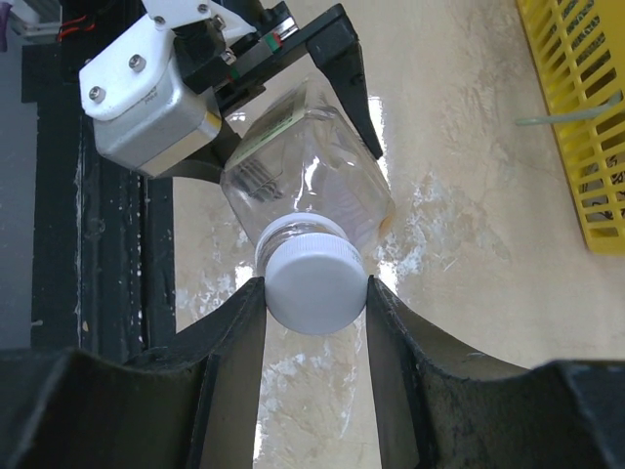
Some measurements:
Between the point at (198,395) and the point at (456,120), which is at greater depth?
The point at (456,120)
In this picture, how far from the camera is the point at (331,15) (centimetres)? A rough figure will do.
17 cm
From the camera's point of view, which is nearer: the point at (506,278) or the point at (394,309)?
The point at (394,309)
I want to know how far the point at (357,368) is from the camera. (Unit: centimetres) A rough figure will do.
37 cm
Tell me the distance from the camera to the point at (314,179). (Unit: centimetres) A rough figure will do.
19 cm
